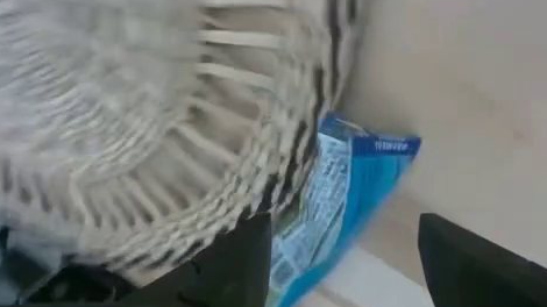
**Question:** Which would the camera see as farther away: the spot at (395, 241) or the spot at (485, 236)?
**Answer:** spot at (395, 241)

**Question:** quick check: the spot at (398, 133) or the spot at (41, 22) closer to cam?
**Answer:** spot at (398, 133)

**Question:** At what distance from the camera does the spot at (510, 241) appear? Answer in centimetres. Just the number.
**Answer:** 15.6

**Question:** Please report the distance between the lens and the spot at (170, 155). Answer in centimetres. Just the number.
**Answer:** 21.3

